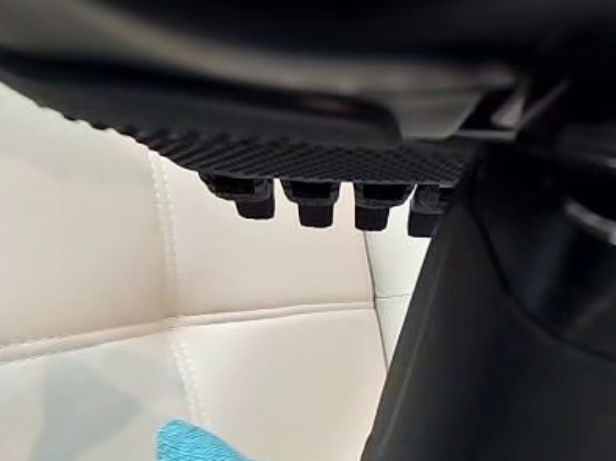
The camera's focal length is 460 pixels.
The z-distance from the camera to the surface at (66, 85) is 5.8 centimeters.
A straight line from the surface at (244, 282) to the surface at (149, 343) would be 9.4 centimeters long.
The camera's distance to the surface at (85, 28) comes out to 5.0 centimeters.
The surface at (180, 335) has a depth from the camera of 33.8 centimeters.
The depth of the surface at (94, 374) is 29.0 centimeters.
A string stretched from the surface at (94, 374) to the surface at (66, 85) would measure 27.4 centimeters.
